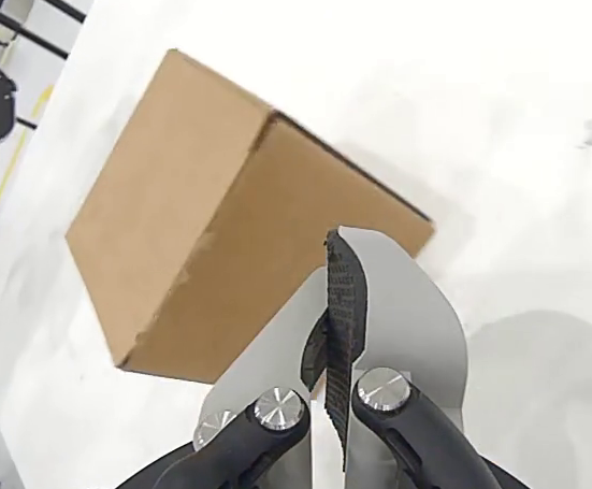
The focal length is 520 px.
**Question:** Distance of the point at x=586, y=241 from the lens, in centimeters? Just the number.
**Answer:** 14

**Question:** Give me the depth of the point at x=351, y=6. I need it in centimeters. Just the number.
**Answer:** 26

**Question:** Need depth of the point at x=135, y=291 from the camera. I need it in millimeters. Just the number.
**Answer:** 159

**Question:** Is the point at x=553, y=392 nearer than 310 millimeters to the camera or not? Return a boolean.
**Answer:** true

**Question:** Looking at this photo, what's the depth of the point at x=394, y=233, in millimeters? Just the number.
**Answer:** 173

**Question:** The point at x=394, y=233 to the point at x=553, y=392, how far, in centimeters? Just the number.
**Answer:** 7

